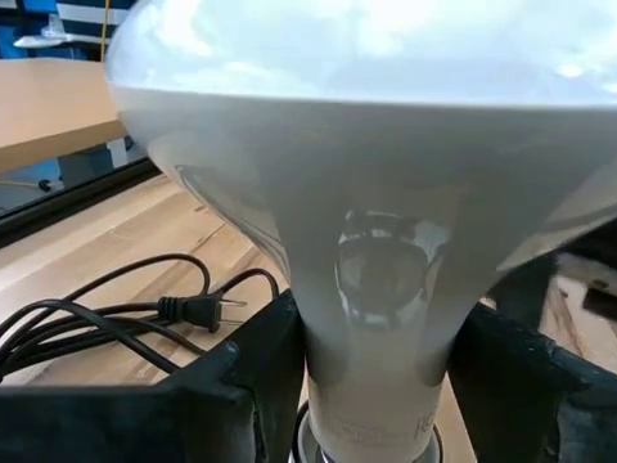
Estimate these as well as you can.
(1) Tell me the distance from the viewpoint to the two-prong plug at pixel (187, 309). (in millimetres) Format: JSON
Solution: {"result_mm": 253}
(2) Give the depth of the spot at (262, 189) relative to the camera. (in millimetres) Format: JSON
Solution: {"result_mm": 58}
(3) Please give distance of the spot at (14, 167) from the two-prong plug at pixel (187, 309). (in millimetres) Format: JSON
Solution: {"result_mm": 310}
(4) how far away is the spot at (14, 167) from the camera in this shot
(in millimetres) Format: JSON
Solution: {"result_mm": 433}
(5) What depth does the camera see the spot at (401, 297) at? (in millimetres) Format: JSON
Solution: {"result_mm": 68}
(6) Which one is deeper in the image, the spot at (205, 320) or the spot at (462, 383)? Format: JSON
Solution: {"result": "spot at (205, 320)"}
